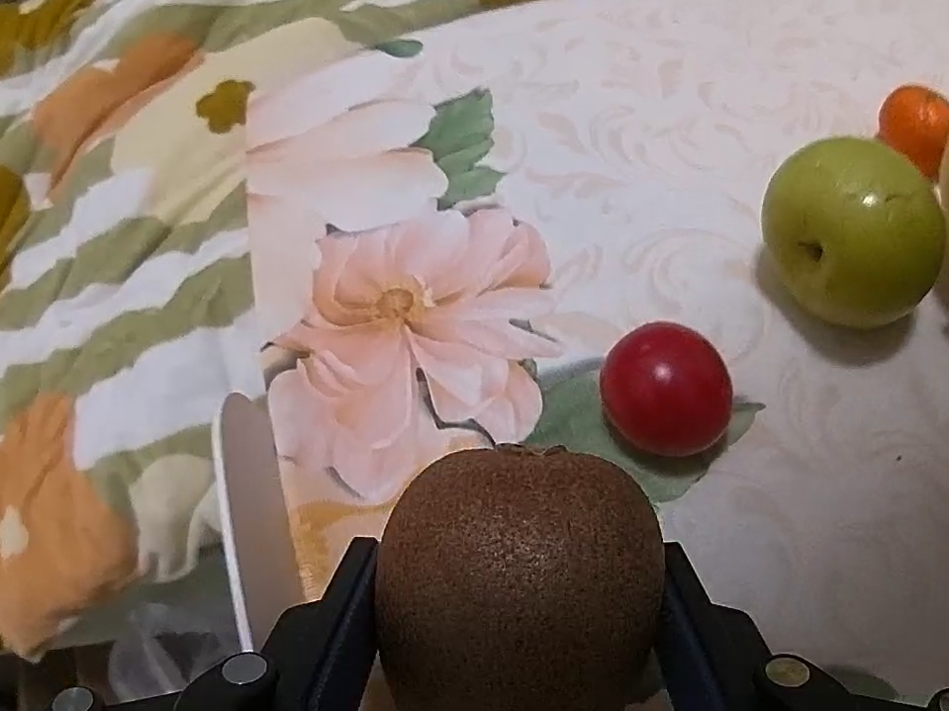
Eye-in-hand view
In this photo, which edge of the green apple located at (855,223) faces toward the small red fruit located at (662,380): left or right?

Left.

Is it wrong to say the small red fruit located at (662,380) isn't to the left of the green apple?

Yes.

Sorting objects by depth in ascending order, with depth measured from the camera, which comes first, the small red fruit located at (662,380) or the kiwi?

The kiwi.

